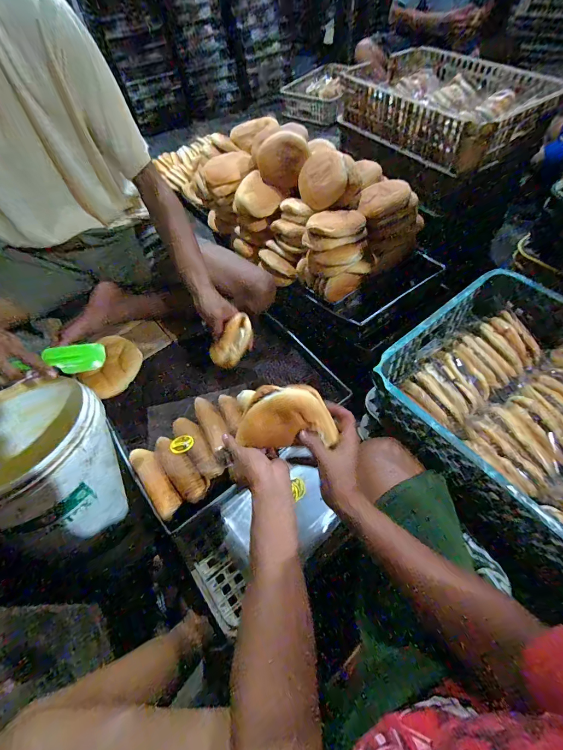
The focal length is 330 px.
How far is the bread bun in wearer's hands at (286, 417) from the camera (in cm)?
48.7
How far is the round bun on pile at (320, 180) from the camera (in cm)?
86.7
